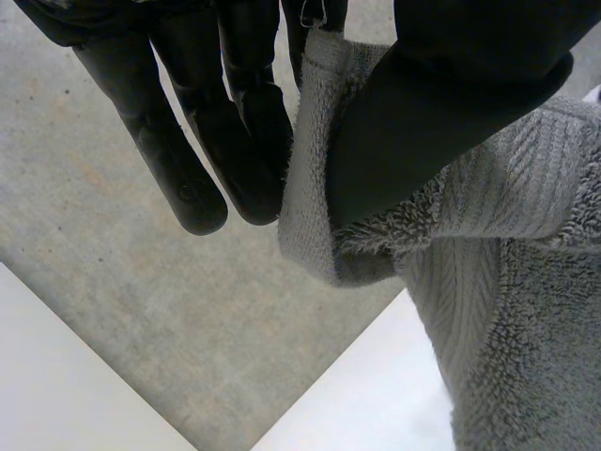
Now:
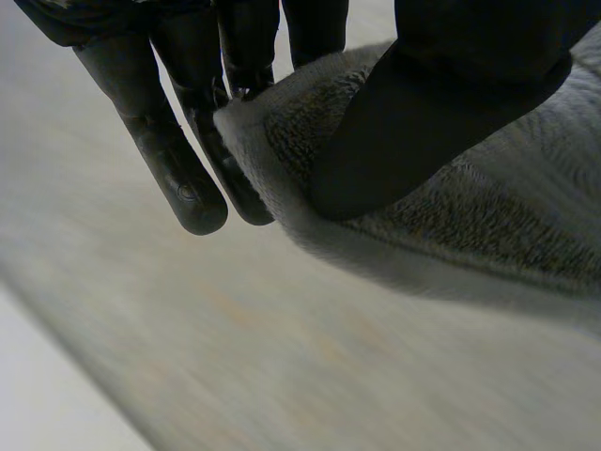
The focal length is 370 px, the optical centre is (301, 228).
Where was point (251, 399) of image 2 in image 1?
[106, 251]
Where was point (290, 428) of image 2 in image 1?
[134, 274]
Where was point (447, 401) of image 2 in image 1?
[247, 269]
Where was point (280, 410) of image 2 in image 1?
[128, 261]
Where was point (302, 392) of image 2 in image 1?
[148, 251]
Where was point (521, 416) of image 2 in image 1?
[290, 283]
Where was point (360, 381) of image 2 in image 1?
[192, 249]
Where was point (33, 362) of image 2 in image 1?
out of view
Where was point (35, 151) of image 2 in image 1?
out of view
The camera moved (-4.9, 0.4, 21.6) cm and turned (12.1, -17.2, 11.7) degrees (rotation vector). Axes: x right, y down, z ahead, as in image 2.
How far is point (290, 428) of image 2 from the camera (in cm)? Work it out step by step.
Match in image 1: (134, 274)
Lens distortion: small
Corrected for the turn = (134, 274) rotated by (-12.1, 17.2, -11.7) degrees = (269, 371)
Disparity in y = 371 − 428 = -57 px
Pixels from centre = 371 − 228 = 143 px
Depth = (focal length × move down − pixels from centre × move ahead) / disparity = (370 × 0.4 − 143 × 21.6) / (-57) = (148 − 3088.8) / (-57) = -2940.8 / (-57) = 51.6 cm
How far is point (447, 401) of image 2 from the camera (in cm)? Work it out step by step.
Match in image 1: (247, 269)
Lens distortion: small
Corrected for the turn = (247, 269) rotated by (-12.1, 17.2, -11.7) degrees = (377, 351)
Disparity in x = 377 − 447 = -70 px
Pixels from centre = 377 − 301 = 76 px
Depth = (focal length × move right − pixels from centre × move ahead) / disparity = (370 × (-4.9) − 76 × 21.6) / (-70) = (-1813 − 1641.6) / (-70) = -3454.6 / (-70) = 49.4 cm
